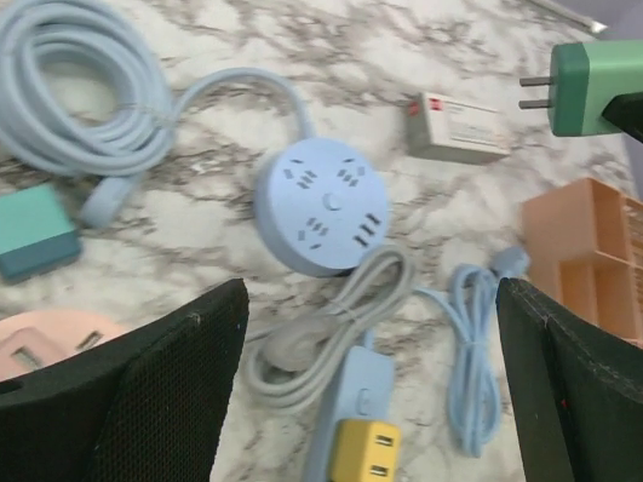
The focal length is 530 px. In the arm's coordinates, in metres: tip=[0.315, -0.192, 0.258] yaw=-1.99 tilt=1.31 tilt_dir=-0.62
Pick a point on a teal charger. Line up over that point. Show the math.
Teal charger: pixel (28, 230)
Where the gripper would land: (153, 367)
Error right in the image ≈ -0.083 m
Error up in the image ≈ 0.066 m
Image right, in the arm's axes = (cos(yaw), sin(yaw)) = (cos(-1.99), sin(-1.99)) = (-0.407, -0.913)
Image up, in the arm's axes = (-sin(yaw), cos(yaw)) = (0.913, -0.407)
Move = error right × image right + error up × image up = -0.083 × (-0.407, -0.913) + 0.066 × (0.913, -0.407) = (0.094, 0.049) m
Goal = tip + move = (0.315, -0.192) + (0.094, 0.049) = (0.409, -0.143) m
Length of the move = √(0.094² + 0.049²) = 0.106 m
Lined up before moving (within 0.02 m)? 0.106 ≥ 0.02, so no
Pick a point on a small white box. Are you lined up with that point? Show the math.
Small white box: pixel (455, 127)
Where the gripper would land: (153, 367)
Error right in the image ≈ 0.235 m
Error up in the image ≈ 0.239 m
Image right, in the arm's axes = (cos(yaw), sin(yaw)) = (cos(-1.99), sin(-1.99)) = (-0.407, -0.913)
Image up, in the arm's axes = (-sin(yaw), cos(yaw)) = (0.913, -0.407)
Move = error right × image right + error up × image up = 0.235 × (-0.407, -0.913) + 0.239 × (0.913, -0.407) = (0.123, -0.312) m
Goal = tip + move = (0.315, -0.192) + (0.123, -0.312) = (0.438, -0.504) m
Length of the move = √(0.123² + (-0.312)²) = 0.335 m
Lined up (within 0.02 m)? 0.335 ≥ 0.02, so no
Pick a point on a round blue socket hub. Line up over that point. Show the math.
Round blue socket hub: pixel (320, 193)
Where the gripper would land: (153, 367)
Error right in the image ≈ 0.095 m
Error up in the image ≈ 0.134 m
Image right, in the arm's axes = (cos(yaw), sin(yaw)) = (cos(-1.99), sin(-1.99)) = (-0.407, -0.913)
Image up, in the arm's axes = (-sin(yaw), cos(yaw)) = (0.913, -0.407)
Move = error right × image right + error up × image up = 0.095 × (-0.407, -0.913) + 0.134 × (0.913, -0.407) = (0.084, -0.141) m
Goal = tip + move = (0.315, -0.192) + (0.084, -0.141) = (0.399, -0.333) m
Length of the move = √(0.084² + (-0.141)²) = 0.164 m
Lined up before moving (within 0.02 m)? 0.164 ≥ 0.02, so no
